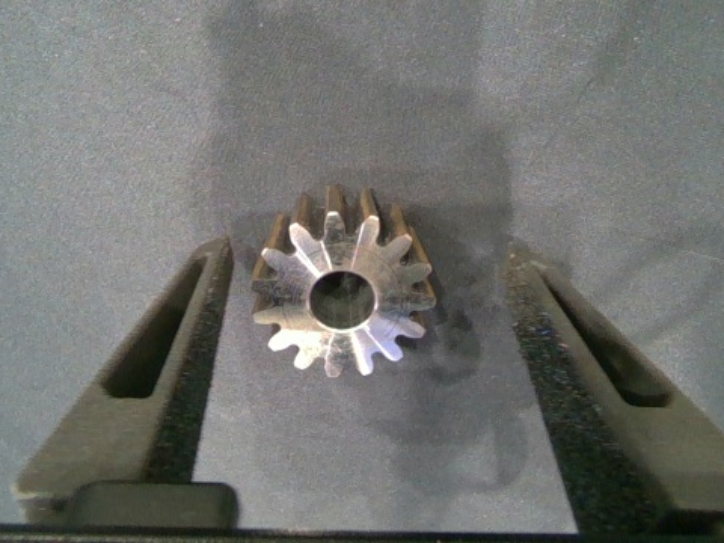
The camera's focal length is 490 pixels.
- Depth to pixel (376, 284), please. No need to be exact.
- 11 cm, roughly.
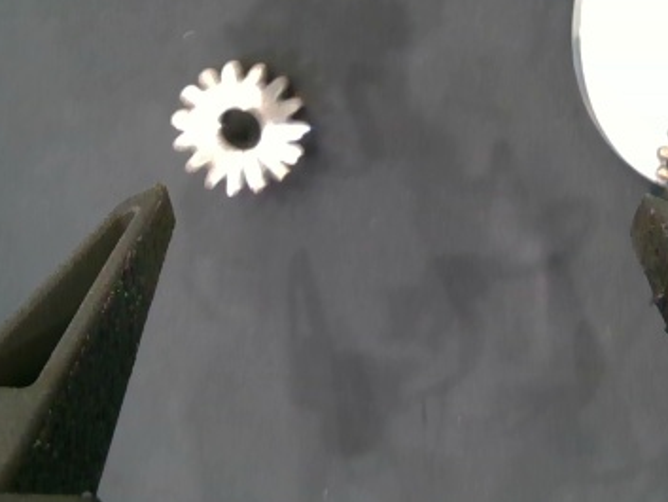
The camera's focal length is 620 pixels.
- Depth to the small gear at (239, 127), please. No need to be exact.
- 21 cm, roughly.
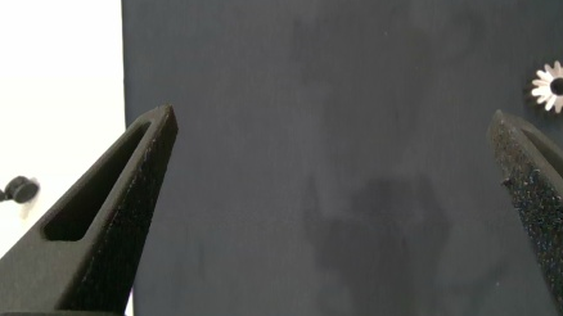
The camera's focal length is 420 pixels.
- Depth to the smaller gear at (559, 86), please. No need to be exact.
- 34 cm, roughly.
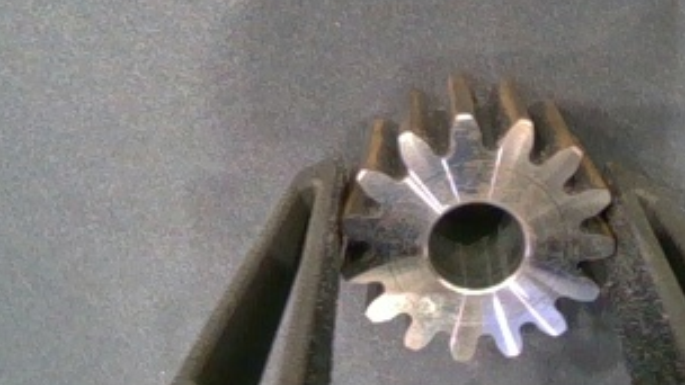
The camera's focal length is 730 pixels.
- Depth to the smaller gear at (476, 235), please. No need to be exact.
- 12 cm, roughly.
